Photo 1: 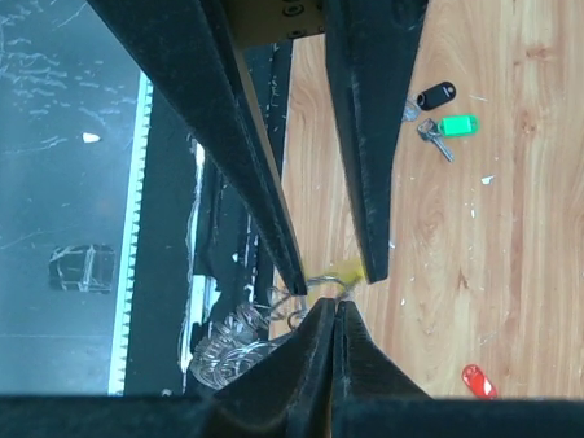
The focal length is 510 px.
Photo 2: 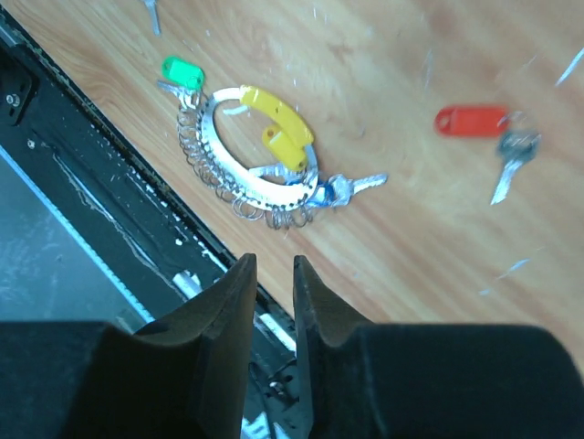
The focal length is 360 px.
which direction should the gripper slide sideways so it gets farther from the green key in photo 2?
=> right
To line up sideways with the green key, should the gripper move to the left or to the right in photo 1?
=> right
